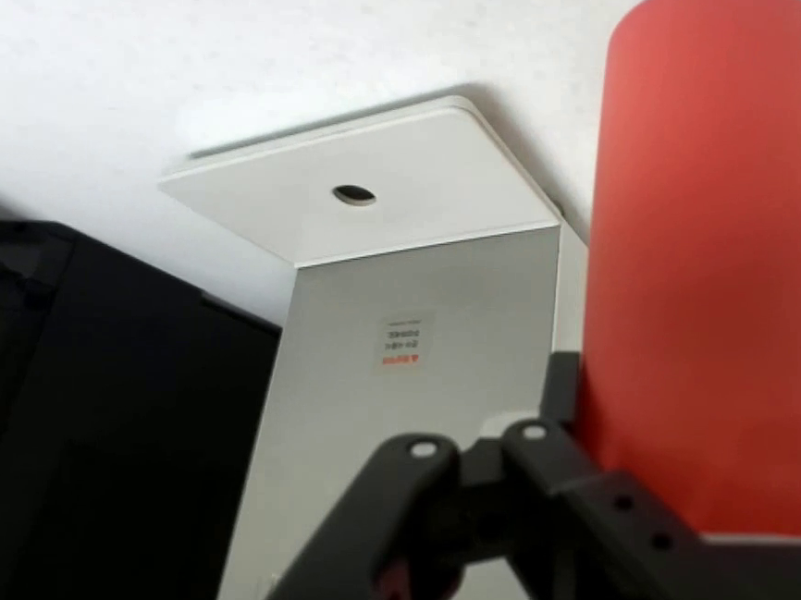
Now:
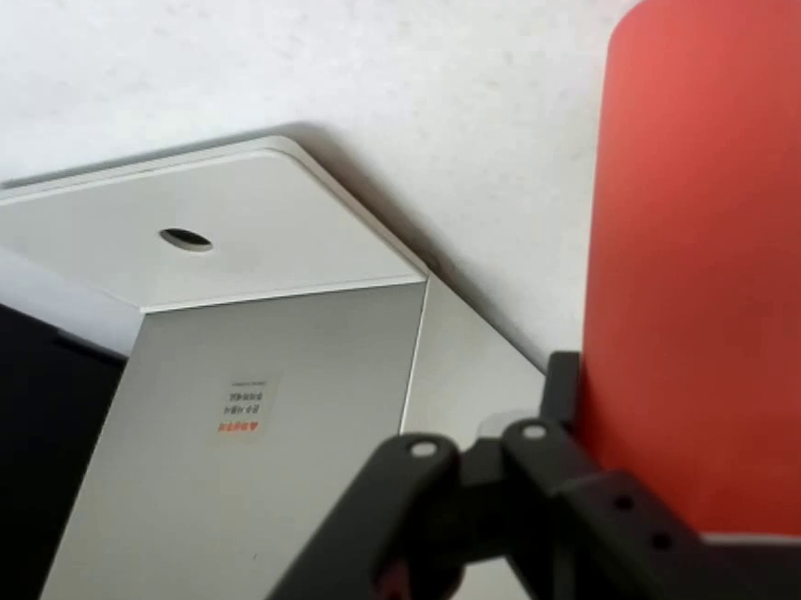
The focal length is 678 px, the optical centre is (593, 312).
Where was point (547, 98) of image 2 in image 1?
hidden
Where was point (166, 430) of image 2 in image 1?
[332, 368]
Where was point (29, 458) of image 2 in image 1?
[189, 405]
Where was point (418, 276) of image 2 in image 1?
[554, 221]
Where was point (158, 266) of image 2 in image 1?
[322, 222]
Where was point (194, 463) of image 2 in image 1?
[364, 394]
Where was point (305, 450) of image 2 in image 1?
[466, 377]
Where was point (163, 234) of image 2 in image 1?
[334, 191]
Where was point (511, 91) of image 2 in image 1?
hidden
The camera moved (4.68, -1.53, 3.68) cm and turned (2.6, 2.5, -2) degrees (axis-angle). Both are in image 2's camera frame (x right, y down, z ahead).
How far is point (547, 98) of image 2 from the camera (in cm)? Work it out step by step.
Match in image 1: hidden, so can't triangulate
Estimated depth ≈ 23.5 cm
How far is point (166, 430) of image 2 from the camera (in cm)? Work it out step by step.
Match in image 1: (332, 368)
Lens distortion: small
Corrected for the turn = (332, 368) rotated by (-2.6, -2.5, 2) degrees = (294, 391)
Shift in x = 294 - 166 = 128 px
Pixels from centre = 294 - 593 = -299 px
Depth = (focal length · move right - pixels from centre · move ahead) / shift = (678 · 4.68 - (-299) · 3.68) / 128 = (3173.04 - (-1100.32)) / 128 = 4273.36 / 128 = 33.4 cm
